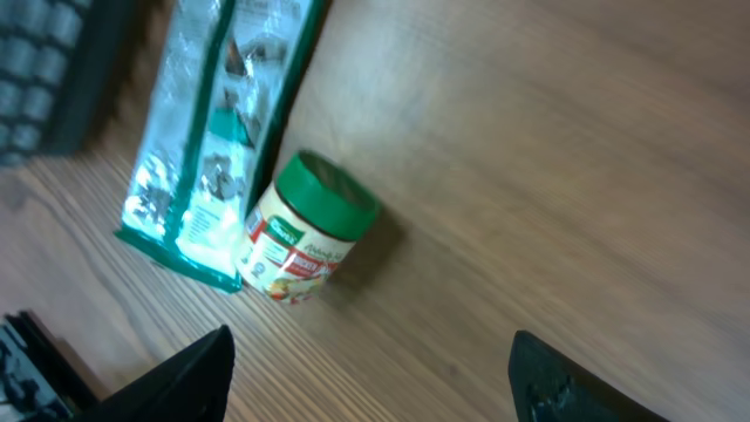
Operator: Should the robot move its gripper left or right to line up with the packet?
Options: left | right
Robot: left
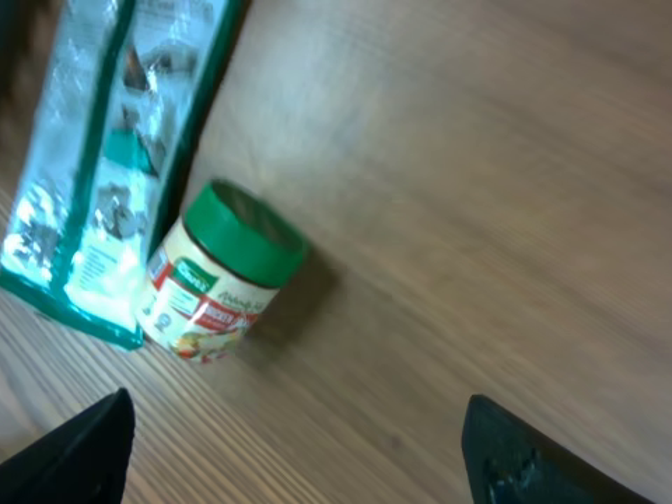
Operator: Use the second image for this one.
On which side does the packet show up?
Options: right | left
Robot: left
